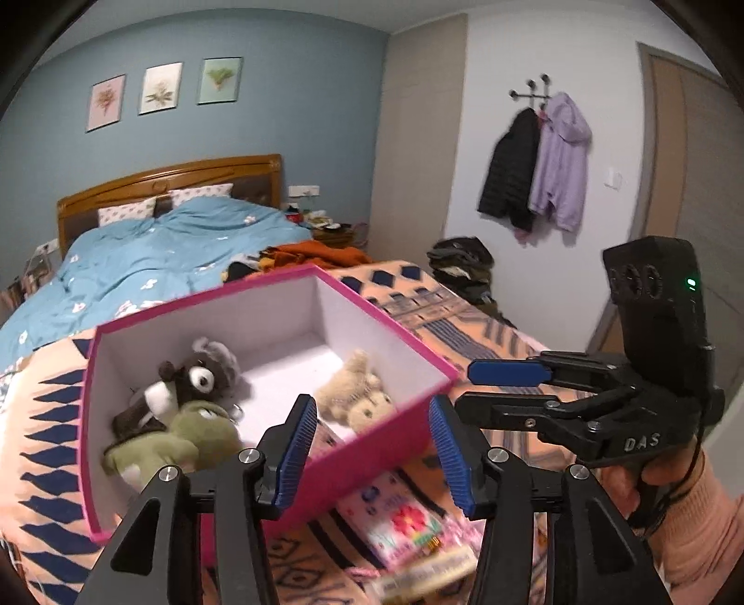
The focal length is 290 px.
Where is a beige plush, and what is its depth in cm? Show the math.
Location: (375, 406)
Edge pixels: (348, 424), (388, 398)
Apparent span = sqrt((388 - 348)^2 + (424 - 398)^2) = 48 px
Physical span: about 4.8 cm
Depth = focal length * physical span / apparent span = 290 * 4.8 / 48 = 29.0 cm
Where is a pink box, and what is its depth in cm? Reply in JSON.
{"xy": [290, 326], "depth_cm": 38.4}
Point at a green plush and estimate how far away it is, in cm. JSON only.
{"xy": [200, 438], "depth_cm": 18.8}
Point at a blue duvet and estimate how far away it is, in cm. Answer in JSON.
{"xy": [130, 282], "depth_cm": 65.7}
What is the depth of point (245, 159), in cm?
161.6
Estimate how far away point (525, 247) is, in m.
1.38
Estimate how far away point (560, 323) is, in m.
1.31
